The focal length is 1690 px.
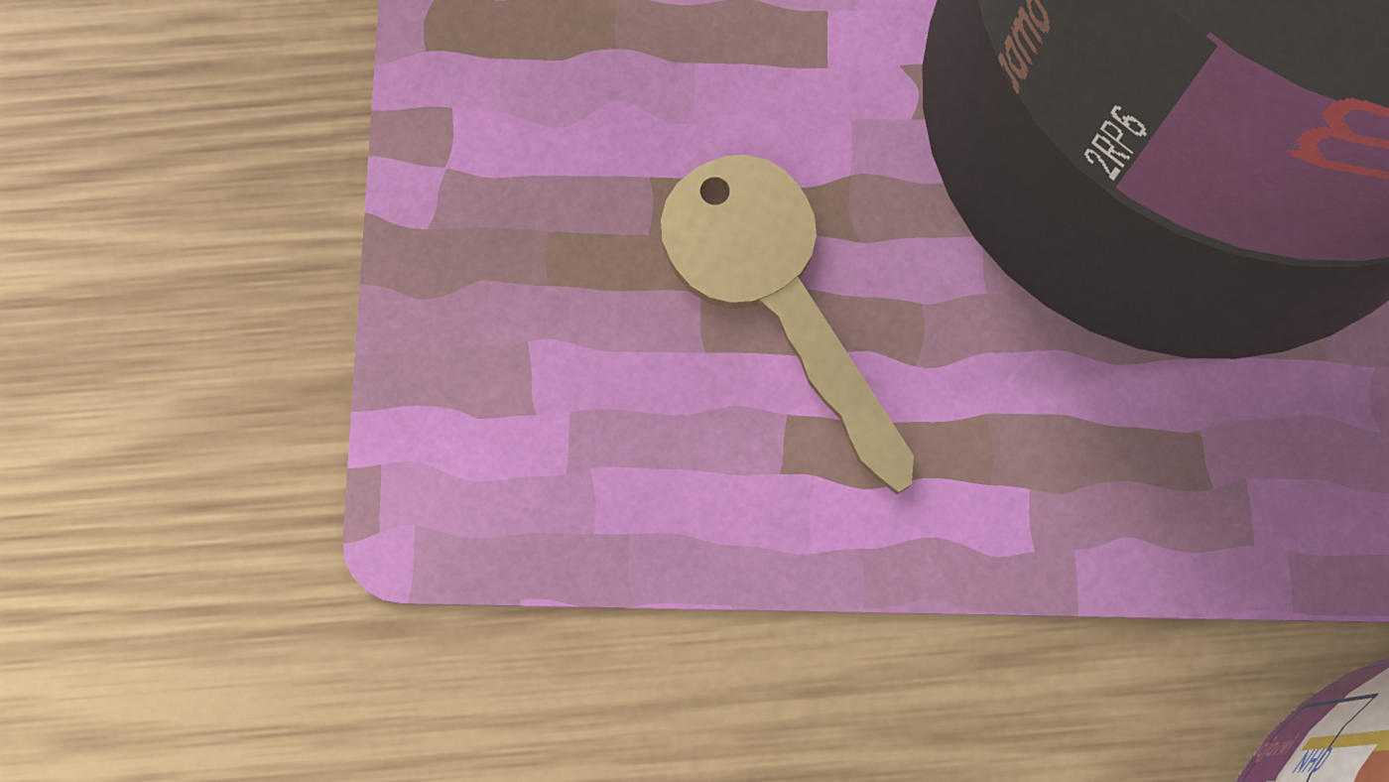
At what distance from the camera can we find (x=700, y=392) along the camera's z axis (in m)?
0.223

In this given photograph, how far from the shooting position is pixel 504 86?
0.233 meters

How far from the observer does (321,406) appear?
0.731 feet

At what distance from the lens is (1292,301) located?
199 millimetres

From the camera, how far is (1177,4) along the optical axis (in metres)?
0.150

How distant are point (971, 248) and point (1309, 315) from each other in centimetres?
4.5

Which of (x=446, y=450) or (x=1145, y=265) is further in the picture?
(x=446, y=450)

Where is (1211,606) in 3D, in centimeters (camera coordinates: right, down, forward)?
(6.6, 2.8, 21.7)

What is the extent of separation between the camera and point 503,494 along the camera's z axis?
0.719 ft

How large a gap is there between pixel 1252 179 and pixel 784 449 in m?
0.074

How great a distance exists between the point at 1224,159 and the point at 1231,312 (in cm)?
4.2

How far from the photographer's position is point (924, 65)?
232mm

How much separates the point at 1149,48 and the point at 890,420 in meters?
0.073

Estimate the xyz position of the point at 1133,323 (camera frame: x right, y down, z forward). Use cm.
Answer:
(5.6, -0.9, 21.7)

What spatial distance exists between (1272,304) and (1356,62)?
6.2 cm

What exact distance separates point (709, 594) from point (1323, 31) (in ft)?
0.351

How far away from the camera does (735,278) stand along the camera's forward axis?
0.223 m

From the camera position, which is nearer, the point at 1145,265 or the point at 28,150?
the point at 1145,265

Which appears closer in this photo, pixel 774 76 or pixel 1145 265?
pixel 1145 265

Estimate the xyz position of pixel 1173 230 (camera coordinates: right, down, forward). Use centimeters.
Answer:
(5.3, -1.8, 18.6)

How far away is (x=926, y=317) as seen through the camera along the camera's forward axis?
0.226m
